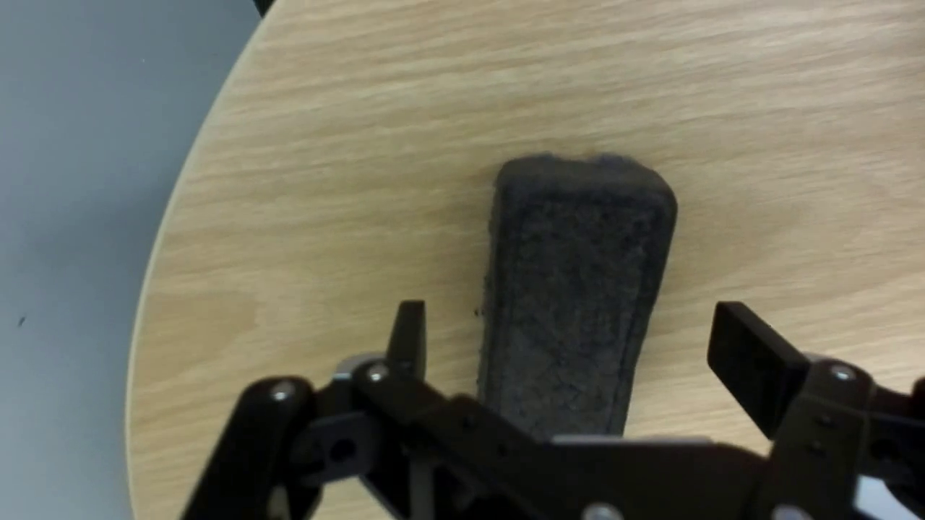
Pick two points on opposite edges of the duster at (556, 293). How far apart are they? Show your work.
Real size ≈ 5.1 cm
Endpoints: (485, 283), (653, 307)
Apparent size = sqrt((653 - 485)^2 + (307 - 283)^2) = 170 px
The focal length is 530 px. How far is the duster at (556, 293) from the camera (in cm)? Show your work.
Depth = focal length * real size / apparent size = 530 * 5.1 / 170 = 15.9 cm
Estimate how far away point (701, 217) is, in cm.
17.0
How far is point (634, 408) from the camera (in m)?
0.20
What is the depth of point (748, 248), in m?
0.17
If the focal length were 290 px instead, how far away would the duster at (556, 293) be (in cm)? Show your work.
Depth = focal length * real size / apparent size = 290 * 5.1 / 170 = 8.7 cm
